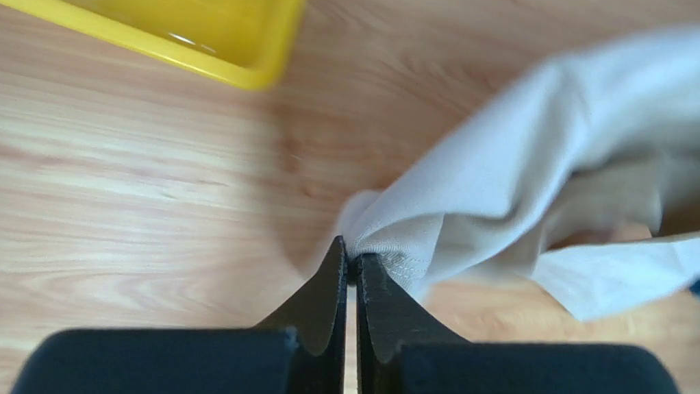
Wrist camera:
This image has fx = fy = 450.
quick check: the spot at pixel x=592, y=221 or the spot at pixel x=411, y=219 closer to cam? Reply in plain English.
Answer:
Depth-wise, of the spot at pixel x=592, y=221 and the spot at pixel x=411, y=219, the nearer is the spot at pixel x=411, y=219.
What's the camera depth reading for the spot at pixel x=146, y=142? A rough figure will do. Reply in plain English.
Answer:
The camera is separated from the spot at pixel x=146, y=142 by 304mm.
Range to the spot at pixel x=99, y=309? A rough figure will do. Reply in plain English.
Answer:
From the viewpoint of this photo, the spot at pixel x=99, y=309 is 313mm away.
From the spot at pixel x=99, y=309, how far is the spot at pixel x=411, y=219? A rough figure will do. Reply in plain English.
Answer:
The segment joining the spot at pixel x=99, y=309 and the spot at pixel x=411, y=219 has a length of 260mm.
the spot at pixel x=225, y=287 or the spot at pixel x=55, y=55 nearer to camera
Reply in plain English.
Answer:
Of the spot at pixel x=225, y=287 and the spot at pixel x=55, y=55, the camera is closer to the spot at pixel x=55, y=55.
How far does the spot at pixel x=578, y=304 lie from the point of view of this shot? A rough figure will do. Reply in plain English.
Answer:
The spot at pixel x=578, y=304 lies at roughly 317mm from the camera.
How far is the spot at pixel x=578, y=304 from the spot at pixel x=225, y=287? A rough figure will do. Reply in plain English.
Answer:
As the crow flies, the spot at pixel x=578, y=304 to the spot at pixel x=225, y=287 is 258mm.
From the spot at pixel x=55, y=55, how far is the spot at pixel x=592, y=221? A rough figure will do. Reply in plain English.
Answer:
The spot at pixel x=592, y=221 lies at a distance from the spot at pixel x=55, y=55 of about 360mm.
